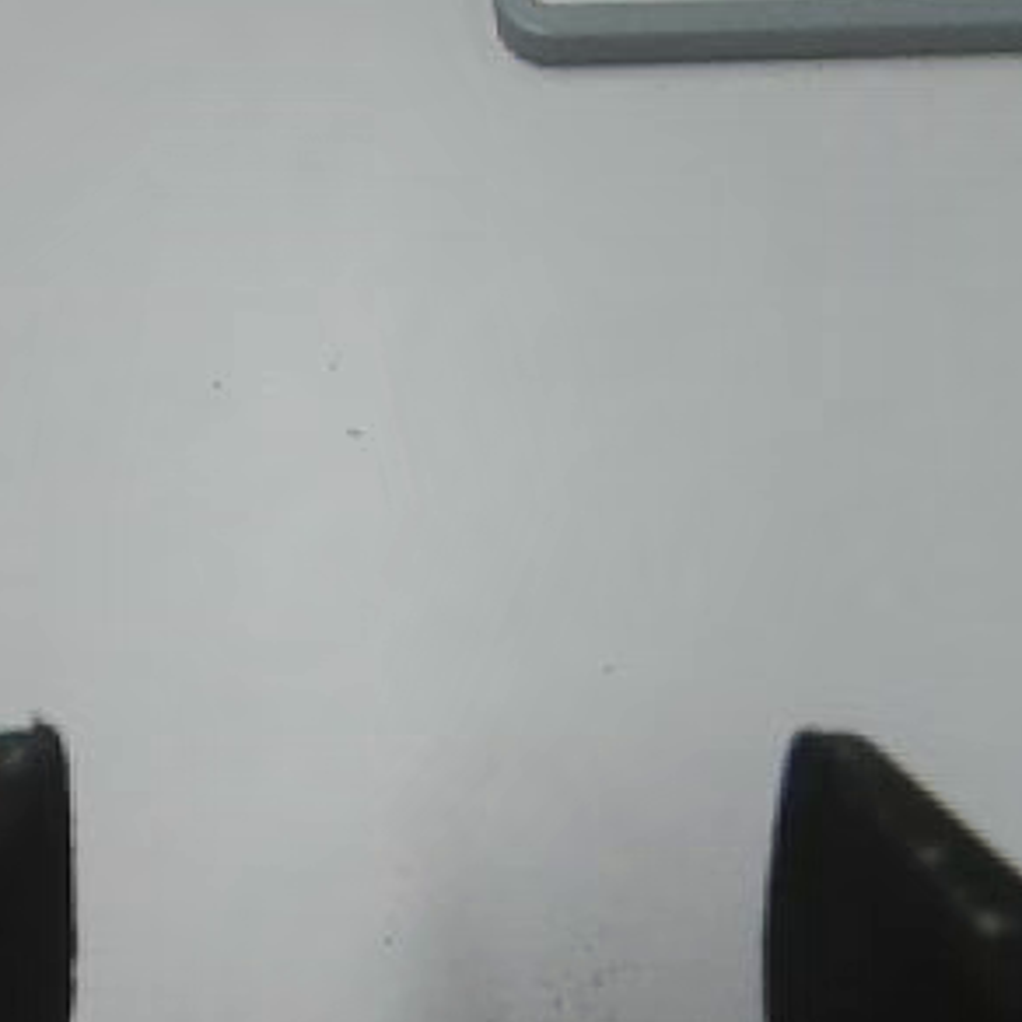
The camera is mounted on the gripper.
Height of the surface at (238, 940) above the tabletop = 0.000 meters
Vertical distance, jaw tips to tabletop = 0.195 meters
